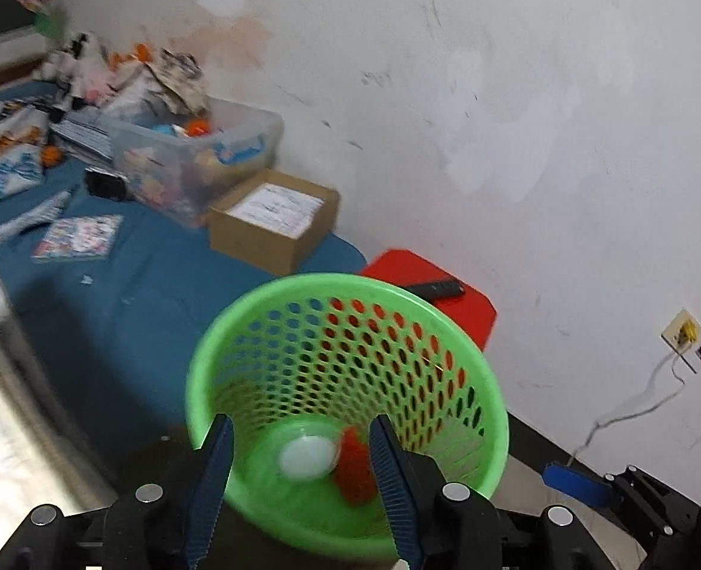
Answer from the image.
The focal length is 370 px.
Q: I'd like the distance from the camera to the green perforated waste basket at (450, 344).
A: 36.0 centimetres
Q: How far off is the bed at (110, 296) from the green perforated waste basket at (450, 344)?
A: 62.1 centimetres
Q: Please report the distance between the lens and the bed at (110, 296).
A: 60.7 centimetres
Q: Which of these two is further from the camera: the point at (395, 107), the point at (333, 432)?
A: the point at (395, 107)
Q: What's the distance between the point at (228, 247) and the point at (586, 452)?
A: 110.1 centimetres
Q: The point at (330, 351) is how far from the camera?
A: 41.6 centimetres
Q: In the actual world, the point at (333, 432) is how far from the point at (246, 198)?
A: 60.3 centimetres
